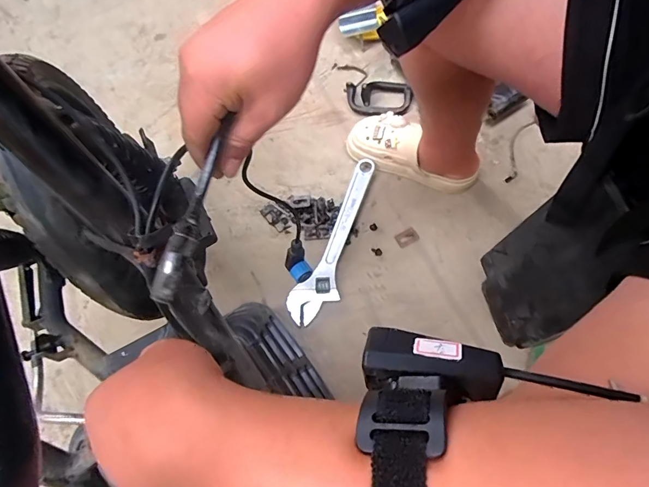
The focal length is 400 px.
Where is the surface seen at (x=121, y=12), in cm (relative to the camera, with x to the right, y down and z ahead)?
(-55.1, -62.8, 110.9)

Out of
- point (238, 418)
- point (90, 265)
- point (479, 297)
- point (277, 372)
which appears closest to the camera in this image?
point (238, 418)

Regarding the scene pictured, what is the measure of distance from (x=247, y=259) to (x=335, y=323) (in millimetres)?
215

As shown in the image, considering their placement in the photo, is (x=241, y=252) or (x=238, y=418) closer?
(x=238, y=418)

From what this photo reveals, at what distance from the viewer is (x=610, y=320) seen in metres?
0.248

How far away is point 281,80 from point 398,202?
1.903 feet

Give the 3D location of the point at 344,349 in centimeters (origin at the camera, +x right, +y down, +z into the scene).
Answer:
(3.7, 19.3, 72.7)

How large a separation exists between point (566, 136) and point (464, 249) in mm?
348

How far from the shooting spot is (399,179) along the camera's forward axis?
2.750 ft

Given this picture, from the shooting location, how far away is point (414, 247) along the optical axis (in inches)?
30.45

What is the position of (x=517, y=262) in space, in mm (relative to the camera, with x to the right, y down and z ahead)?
(285, 28, 584)

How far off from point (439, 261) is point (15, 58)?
69.0cm

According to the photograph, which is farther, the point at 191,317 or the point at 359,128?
the point at 359,128

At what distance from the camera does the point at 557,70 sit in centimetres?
38.0

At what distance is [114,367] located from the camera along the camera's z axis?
442mm

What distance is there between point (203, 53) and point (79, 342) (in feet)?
1.257

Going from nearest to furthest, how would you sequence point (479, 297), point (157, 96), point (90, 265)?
point (90, 265)
point (479, 297)
point (157, 96)

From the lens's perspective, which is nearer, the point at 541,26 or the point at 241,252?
the point at 541,26

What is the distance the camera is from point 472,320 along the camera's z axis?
70.1cm

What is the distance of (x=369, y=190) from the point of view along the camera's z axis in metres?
0.825

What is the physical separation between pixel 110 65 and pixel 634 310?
1.171m

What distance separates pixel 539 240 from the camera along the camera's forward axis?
548 millimetres

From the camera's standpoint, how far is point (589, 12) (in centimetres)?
35.1
